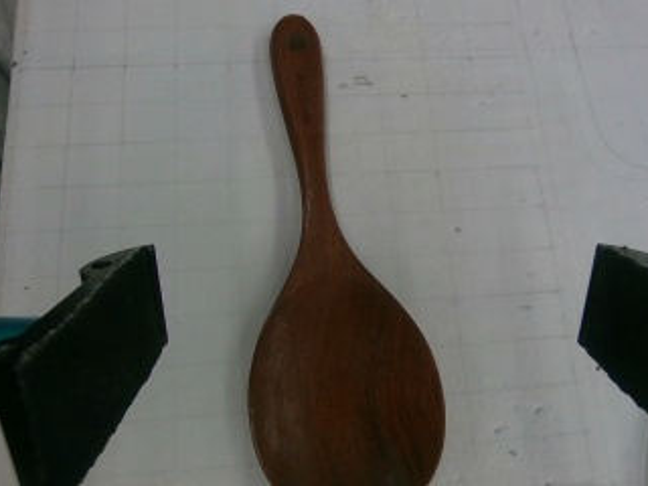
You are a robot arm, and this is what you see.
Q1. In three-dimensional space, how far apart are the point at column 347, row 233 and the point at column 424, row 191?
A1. About 1.6 inches.

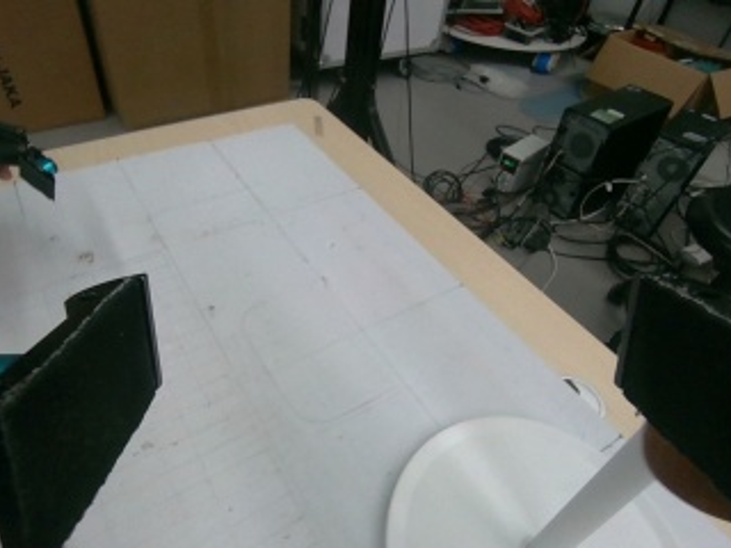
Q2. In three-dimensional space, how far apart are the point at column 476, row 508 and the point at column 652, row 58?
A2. About 90.2 inches.

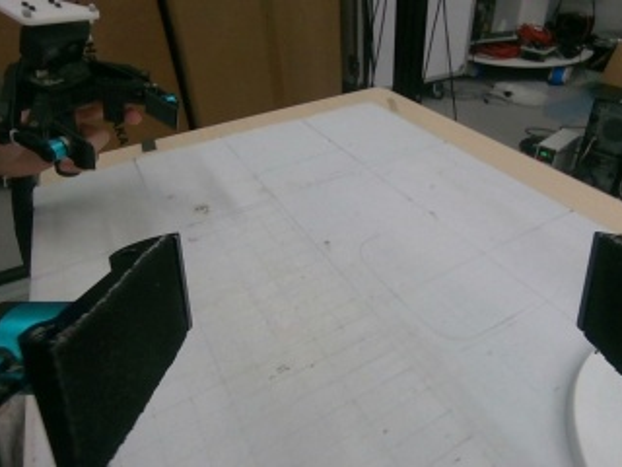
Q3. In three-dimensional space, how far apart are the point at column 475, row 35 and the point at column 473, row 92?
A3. About 14.8 inches.

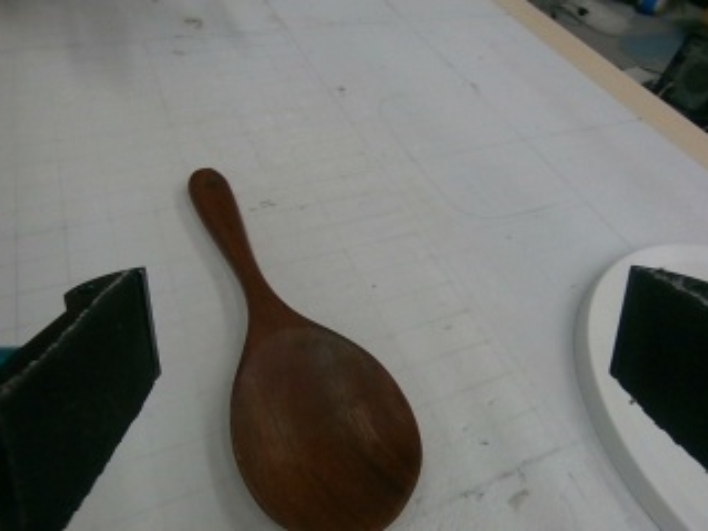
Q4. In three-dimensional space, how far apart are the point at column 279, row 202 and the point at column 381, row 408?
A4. About 5.7 inches.

